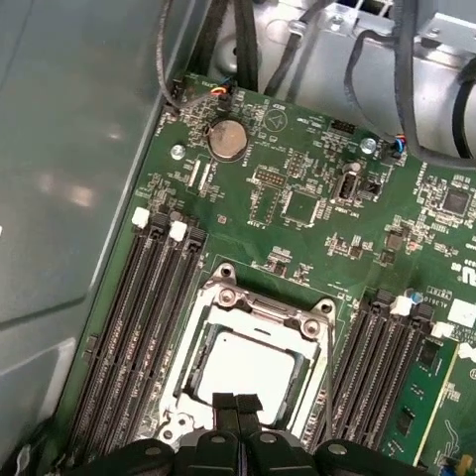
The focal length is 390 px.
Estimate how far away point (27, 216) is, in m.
0.127
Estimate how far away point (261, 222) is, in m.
0.209
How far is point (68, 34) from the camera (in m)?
0.114
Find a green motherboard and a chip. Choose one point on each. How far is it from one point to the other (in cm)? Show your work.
Green motherboard: at (319, 210), depth ≈ 20.7 cm
Chip: at (456, 200), depth ≈ 20.0 cm
Difference in the image plane ≈ 7.0 cm
Depth difference = 20.7 - 20.0 = 0.7 cm
Total distance = √(difference in the image plane² + depth difference²) = √(7.0² + 0.7²) = 7.0 cm
